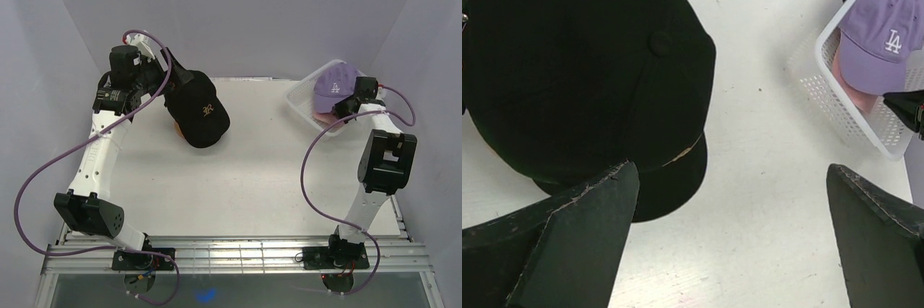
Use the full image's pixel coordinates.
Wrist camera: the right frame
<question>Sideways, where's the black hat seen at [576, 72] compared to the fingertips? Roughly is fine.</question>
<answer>10cm left, roughly.</answer>
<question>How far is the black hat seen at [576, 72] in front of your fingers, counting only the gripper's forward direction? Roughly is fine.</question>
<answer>That'd be 8cm.</answer>
